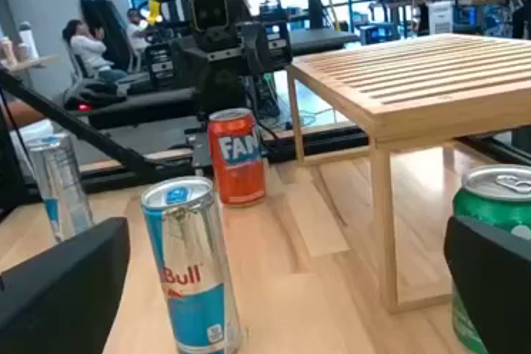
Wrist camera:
(1) What about the green can at (507, 196), within 500 millimetres of the jaw tips? (yes/no)
Solution: Yes
